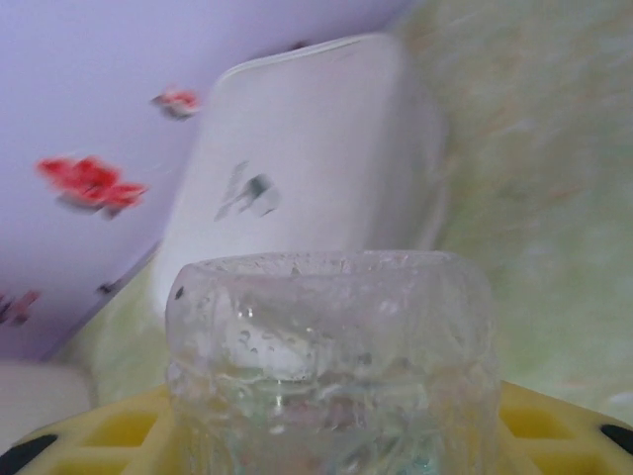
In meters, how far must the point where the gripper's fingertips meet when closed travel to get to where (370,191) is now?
0.17

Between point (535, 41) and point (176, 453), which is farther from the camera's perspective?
point (535, 41)

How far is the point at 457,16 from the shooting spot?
34.6cm

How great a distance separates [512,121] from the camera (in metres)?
0.29

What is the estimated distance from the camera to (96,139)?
16.70 inches

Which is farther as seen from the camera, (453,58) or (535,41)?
(453,58)

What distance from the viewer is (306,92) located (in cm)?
29.9

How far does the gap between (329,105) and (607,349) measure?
9.19 inches

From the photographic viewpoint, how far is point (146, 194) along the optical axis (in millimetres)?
507

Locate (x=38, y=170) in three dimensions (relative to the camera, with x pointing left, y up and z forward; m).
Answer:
(0.318, 0.076, 0.431)

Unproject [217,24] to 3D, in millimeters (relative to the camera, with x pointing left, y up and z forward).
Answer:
(99, 208, 371)

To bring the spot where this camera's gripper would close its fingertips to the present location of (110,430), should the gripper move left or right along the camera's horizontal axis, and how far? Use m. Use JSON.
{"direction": "left", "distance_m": 0.037}

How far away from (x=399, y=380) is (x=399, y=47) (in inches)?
9.51

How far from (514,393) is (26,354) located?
88.6cm

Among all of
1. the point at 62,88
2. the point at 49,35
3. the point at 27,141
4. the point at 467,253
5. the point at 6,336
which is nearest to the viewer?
the point at 467,253

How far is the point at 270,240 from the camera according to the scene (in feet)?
0.92

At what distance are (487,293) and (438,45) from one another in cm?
23.2

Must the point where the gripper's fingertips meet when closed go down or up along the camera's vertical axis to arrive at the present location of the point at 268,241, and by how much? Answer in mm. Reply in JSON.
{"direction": "up", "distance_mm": 34}

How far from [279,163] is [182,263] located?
5.00 inches

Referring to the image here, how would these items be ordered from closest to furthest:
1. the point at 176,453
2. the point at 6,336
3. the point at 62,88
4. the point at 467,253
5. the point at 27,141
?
the point at 176,453
the point at 467,253
the point at 62,88
the point at 27,141
the point at 6,336

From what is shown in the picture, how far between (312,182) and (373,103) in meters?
0.07

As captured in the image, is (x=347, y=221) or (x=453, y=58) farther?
(x=453, y=58)

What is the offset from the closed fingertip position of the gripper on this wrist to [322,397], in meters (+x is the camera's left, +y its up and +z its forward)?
(0.001, 0.008, -0.024)

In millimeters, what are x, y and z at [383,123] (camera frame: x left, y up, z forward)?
(-41, 74, 246)

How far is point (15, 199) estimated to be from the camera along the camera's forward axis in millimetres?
451

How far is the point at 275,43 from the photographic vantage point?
0.40 metres

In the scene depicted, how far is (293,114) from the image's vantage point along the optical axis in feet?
0.99
